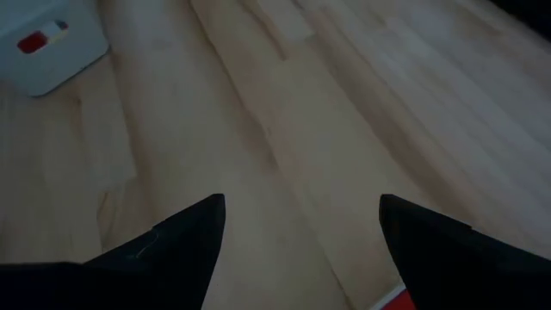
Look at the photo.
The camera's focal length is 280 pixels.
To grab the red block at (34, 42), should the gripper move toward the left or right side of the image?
left
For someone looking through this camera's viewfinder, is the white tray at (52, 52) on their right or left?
left
